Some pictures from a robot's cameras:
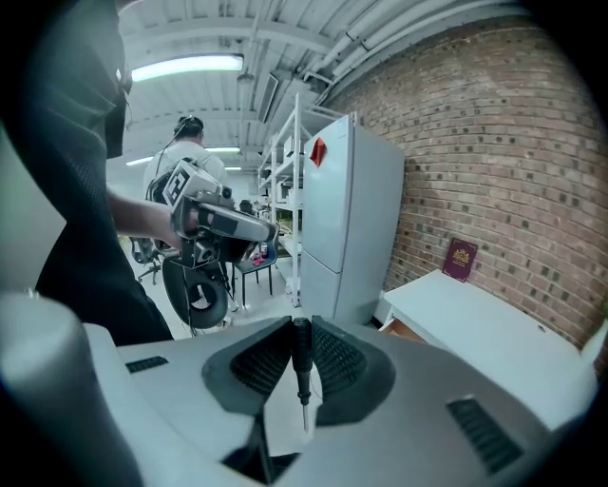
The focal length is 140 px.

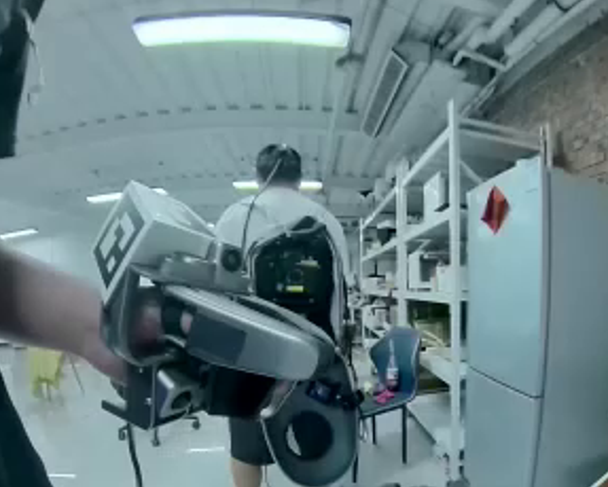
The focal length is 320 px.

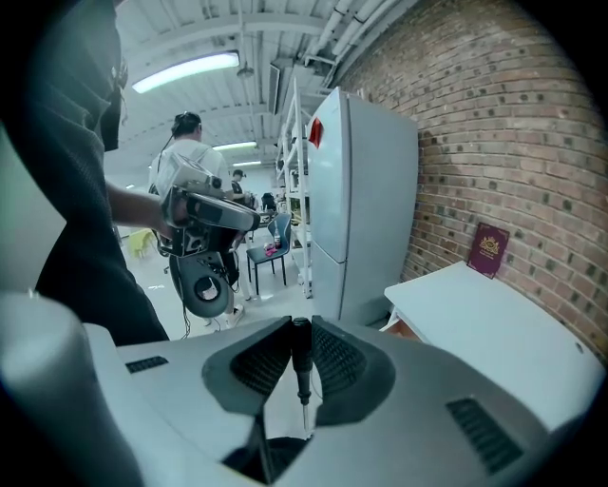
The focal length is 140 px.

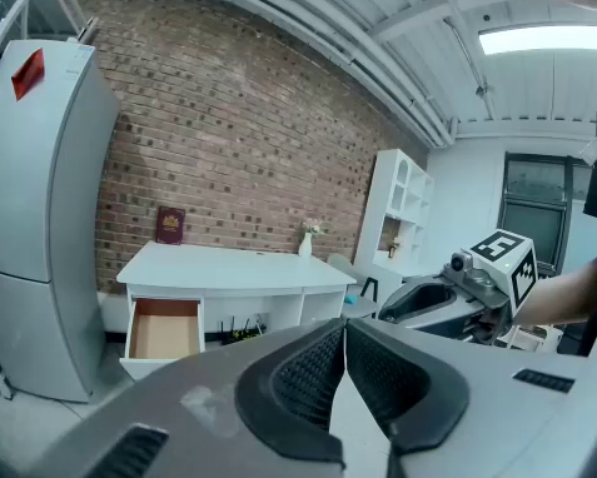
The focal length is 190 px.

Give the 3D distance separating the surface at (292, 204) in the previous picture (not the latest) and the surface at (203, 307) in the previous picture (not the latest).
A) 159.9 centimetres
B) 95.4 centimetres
A

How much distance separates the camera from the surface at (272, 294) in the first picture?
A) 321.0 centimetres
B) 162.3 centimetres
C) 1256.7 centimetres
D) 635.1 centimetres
B

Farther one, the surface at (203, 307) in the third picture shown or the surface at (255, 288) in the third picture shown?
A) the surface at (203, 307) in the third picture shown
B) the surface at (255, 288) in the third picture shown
B

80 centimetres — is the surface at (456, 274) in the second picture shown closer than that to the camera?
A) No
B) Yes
A

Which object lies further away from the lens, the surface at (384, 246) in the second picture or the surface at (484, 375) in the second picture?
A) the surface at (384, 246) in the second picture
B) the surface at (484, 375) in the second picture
A

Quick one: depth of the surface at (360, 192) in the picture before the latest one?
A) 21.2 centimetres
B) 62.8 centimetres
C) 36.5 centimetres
B

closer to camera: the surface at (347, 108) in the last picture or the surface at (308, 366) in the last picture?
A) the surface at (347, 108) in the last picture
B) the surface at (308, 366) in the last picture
B

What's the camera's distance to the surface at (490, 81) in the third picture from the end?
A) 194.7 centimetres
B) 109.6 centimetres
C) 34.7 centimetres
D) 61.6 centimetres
A

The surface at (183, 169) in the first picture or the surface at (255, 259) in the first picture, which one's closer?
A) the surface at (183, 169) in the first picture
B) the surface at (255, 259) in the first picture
A

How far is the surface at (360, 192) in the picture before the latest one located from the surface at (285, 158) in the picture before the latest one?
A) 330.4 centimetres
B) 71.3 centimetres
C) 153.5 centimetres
C

